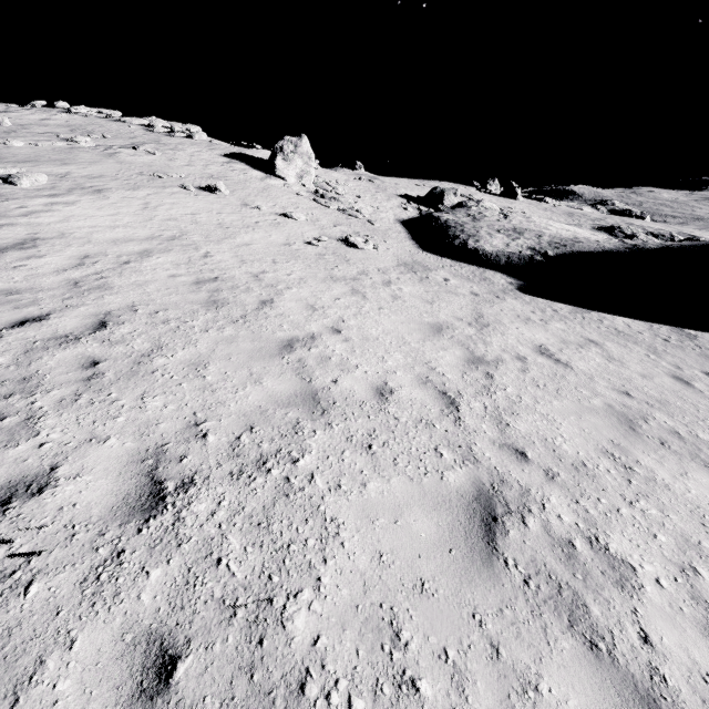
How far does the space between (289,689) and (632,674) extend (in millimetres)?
2315

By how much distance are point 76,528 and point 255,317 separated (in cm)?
500

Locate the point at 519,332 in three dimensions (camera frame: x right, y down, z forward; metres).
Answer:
(4.54, -0.60, 9.78)

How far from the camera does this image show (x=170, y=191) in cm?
1708

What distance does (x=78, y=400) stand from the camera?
418 cm

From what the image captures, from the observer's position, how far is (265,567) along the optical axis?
272 centimetres

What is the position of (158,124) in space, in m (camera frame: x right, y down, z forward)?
(-16.41, -19.29, 29.75)

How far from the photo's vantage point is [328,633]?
93.7 inches

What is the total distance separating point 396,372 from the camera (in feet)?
20.2

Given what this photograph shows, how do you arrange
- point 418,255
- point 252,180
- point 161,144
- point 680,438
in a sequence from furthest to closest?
point 161,144, point 252,180, point 418,255, point 680,438

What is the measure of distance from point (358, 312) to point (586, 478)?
5.75 metres

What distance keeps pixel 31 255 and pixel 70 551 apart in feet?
30.6

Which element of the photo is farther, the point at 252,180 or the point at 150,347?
the point at 252,180

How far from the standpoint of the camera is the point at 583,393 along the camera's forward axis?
6.70 metres

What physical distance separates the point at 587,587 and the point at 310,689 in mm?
2379

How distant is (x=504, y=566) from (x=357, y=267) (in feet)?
38.0

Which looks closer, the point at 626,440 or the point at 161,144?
the point at 626,440

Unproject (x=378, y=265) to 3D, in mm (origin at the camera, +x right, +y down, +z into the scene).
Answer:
(969, -3630, 14430)

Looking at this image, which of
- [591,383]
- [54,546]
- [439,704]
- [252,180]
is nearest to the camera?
[439,704]

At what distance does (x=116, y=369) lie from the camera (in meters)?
4.88

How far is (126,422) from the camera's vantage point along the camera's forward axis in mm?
3961

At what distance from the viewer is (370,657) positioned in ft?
7.51
